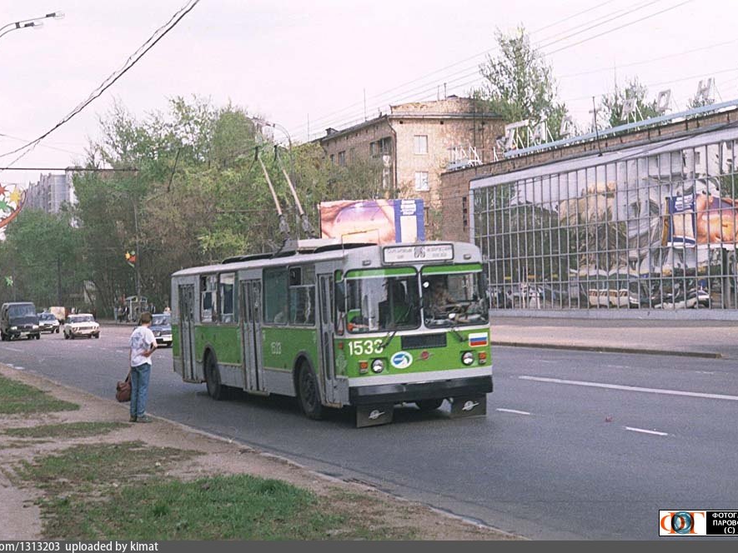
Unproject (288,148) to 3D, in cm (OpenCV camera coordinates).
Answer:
(-502, -795, 7321)

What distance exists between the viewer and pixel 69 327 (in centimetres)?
6214

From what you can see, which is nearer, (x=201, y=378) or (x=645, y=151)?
(x=201, y=378)

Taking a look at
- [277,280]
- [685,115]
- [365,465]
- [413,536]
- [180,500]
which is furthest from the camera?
[685,115]

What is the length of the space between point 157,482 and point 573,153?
56083 mm

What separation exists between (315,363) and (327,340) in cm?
58

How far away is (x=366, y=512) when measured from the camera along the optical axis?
30.3ft

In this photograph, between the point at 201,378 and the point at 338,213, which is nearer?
the point at 201,378

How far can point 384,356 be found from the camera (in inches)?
653

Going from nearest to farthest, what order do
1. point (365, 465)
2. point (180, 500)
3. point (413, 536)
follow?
point (413, 536) → point (180, 500) → point (365, 465)

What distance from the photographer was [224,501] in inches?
375

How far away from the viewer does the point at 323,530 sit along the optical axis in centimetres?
835

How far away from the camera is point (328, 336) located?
56.2ft

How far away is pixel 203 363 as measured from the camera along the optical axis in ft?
76.4

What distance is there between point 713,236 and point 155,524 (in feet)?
157

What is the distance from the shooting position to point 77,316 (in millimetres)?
63769

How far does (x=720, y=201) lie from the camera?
5299 centimetres

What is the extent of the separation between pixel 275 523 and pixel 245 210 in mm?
65996

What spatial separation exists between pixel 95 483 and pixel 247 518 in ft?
9.12

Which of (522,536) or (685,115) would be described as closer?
(522,536)

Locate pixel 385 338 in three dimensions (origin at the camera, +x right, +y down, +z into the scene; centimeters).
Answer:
(24, 88, 1666)

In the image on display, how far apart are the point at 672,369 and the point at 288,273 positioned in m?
10.3

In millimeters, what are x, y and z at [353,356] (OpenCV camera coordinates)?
(-221, 1122, 16452)
